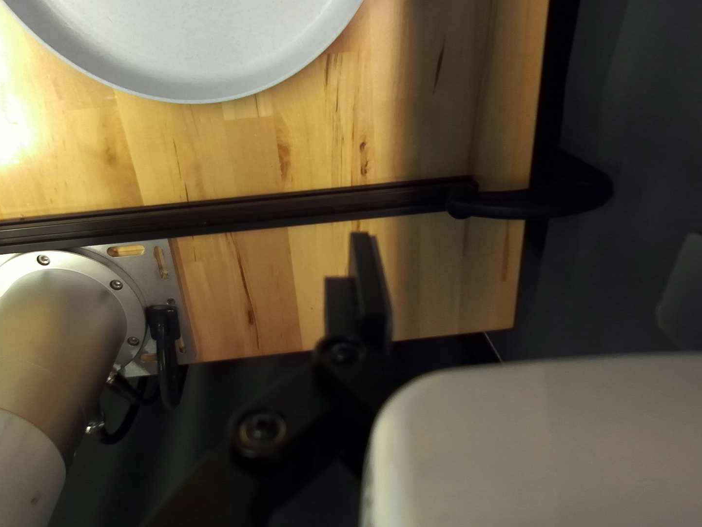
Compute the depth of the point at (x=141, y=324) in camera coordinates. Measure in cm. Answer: The point at (x=141, y=324) appears at a camera distance of 42.0cm.
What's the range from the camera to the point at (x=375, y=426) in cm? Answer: From the viewpoint of this photo, the point at (x=375, y=426) is 7.8cm away.
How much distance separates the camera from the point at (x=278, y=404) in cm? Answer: From the lens, the point at (x=278, y=404) is about 9.7cm away.
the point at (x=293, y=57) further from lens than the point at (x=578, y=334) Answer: No
